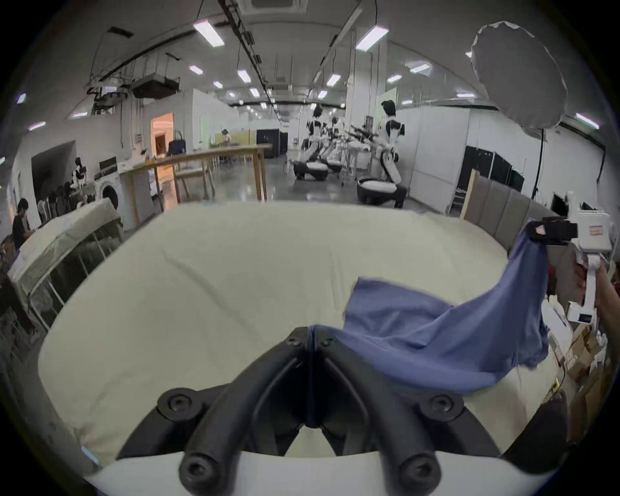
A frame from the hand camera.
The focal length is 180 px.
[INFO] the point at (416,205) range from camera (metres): 2.70
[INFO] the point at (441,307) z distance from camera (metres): 0.36
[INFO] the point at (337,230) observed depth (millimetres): 707
